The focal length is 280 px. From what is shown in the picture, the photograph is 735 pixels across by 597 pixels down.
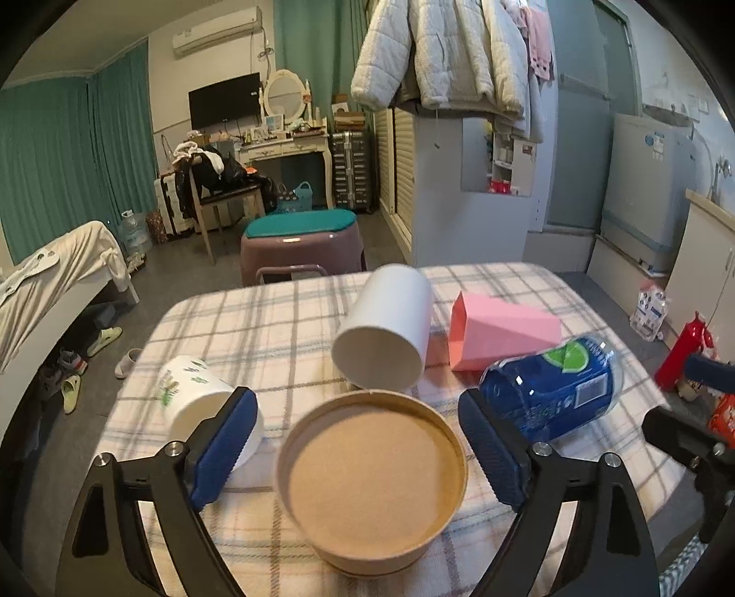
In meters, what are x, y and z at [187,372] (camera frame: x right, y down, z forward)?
(-0.120, 0.041, 0.173)

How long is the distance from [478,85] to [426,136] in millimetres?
322

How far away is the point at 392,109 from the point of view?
144.1 centimetres

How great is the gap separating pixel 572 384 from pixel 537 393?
0.099 feet

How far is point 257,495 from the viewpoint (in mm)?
155

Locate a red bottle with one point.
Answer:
(685,350)

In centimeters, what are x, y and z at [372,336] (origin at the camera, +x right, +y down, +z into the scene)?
(1.1, 1.5, 19.0)

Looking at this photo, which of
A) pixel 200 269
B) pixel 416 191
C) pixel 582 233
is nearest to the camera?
pixel 416 191

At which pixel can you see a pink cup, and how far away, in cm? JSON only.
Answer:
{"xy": [501, 336], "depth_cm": 19.8}

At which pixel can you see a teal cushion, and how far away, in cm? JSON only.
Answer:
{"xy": [302, 223], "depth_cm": 73.0}

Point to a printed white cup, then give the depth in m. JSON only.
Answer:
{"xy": [203, 396], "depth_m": 0.143}

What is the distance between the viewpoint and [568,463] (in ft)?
0.185

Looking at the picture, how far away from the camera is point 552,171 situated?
1041 millimetres

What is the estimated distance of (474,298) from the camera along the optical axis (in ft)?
0.717

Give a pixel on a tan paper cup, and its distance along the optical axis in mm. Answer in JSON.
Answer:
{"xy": [373, 478], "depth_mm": 92}

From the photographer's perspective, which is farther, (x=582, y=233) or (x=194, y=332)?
(x=582, y=233)

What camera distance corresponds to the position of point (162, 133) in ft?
6.344

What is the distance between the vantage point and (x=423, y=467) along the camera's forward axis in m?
0.094

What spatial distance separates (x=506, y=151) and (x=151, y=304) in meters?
2.126

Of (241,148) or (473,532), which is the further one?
(241,148)

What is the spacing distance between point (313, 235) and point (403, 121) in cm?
115.5

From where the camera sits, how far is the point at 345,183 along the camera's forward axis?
2073 mm
